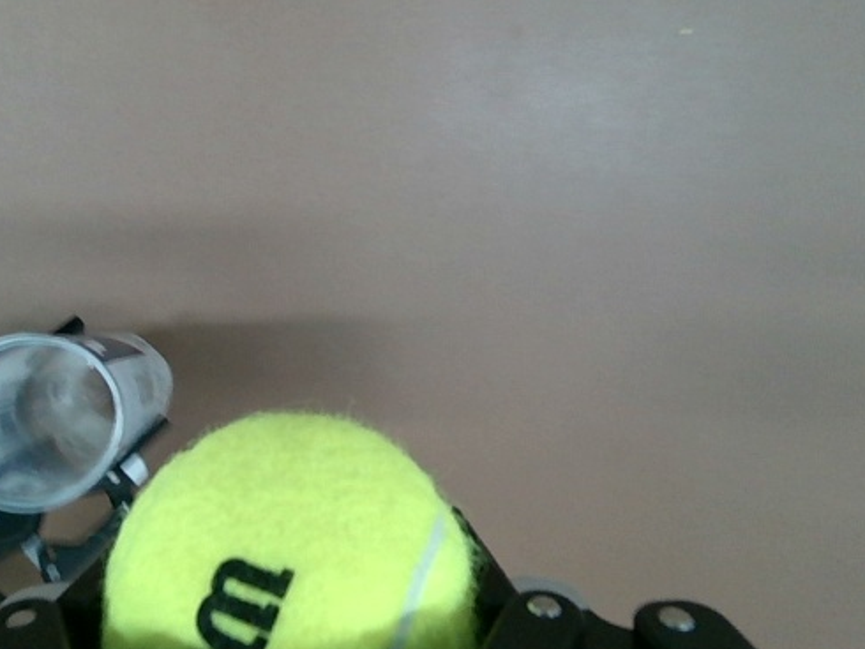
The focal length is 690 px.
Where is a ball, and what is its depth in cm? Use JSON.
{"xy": [293, 566], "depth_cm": 10.0}
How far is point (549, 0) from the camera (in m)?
0.452
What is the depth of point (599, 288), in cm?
48.6
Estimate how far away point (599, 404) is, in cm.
50.1
